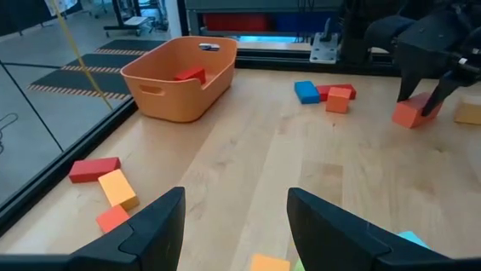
With x counting up from the image's left edge, would assigning the orange block at pixel x=120, y=194's x to the small light-blue block at pixel x=307, y=94 by mistake give an x that is too small or too large? Format: JSON
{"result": "too small"}
If the photo were flipped horizontally, which side would the orange block at pixel x=120, y=194 be on, left or right? Format: JSON
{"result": "right"}
Rotate the picture 90 degrees clockwise: which edge, bottom or top, is the orange cube at pixel x=340, y=94 now closer to? Format: JSON
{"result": "bottom"}
Which of the small light-blue block at pixel x=307, y=94 or the orange block at pixel x=120, y=194 survives longer if the picture is cropped downward from its top? Format: JSON
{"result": "the orange block"}
